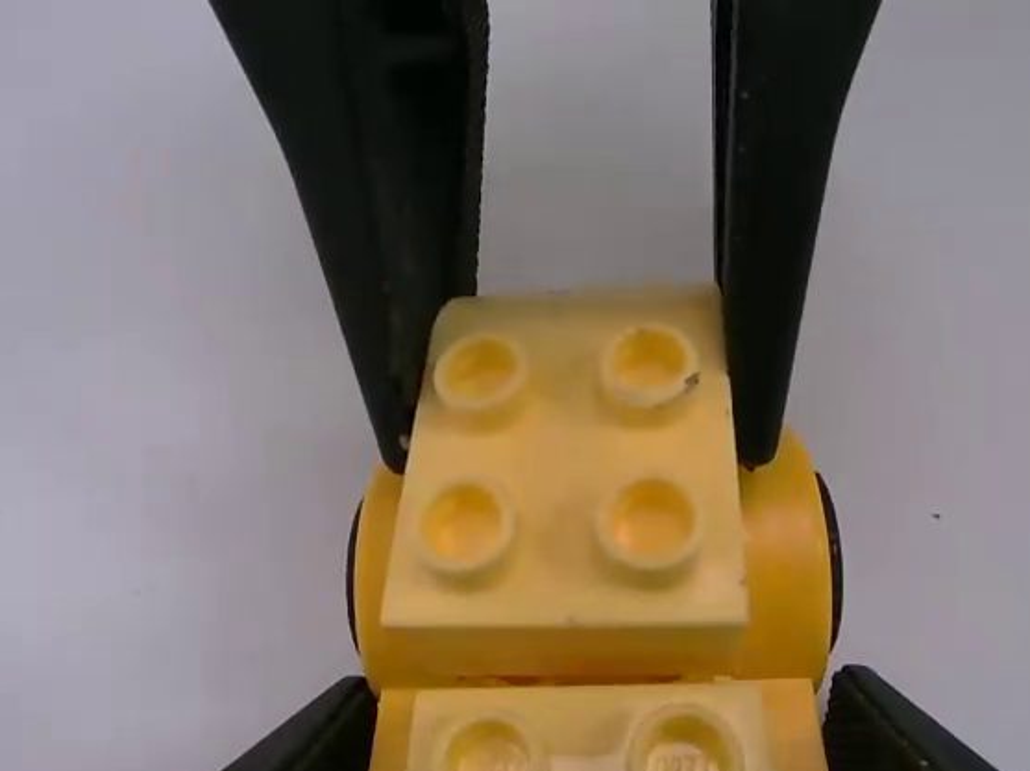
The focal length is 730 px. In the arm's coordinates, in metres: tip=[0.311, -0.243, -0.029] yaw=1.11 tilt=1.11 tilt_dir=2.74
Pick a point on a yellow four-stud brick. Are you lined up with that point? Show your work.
Yellow four-stud brick: at (568, 583)
Where the gripper would land if lowered vertically: (603, 712)
Gap right in the image ≈ 0.000 m
Gap up in the image ≈ 0.001 m
Image right, in the arm's axes = (cos(yaw), sin(yaw)) = (cos(1.11), sin(1.11)) = (0.445, 0.896)
Image up, in the arm's axes = (-sin(yaw), cos(yaw)) = (-0.896, 0.445)
Move = gap right · image right + gap up · image up = 0.000 · (0.445, 0.896) + 0.001 · (-0.896, 0.445) = (-0.001, 0.000) m
Goal = tip + move = (0.311, -0.243) + (-0.001, 0.000) = (0.310, -0.243) m
Length of the move = √((-0.001)² + 0.000²) = 0.001 m
Lined up (within 0.02 m)? 0.001 < 0.02, so yes
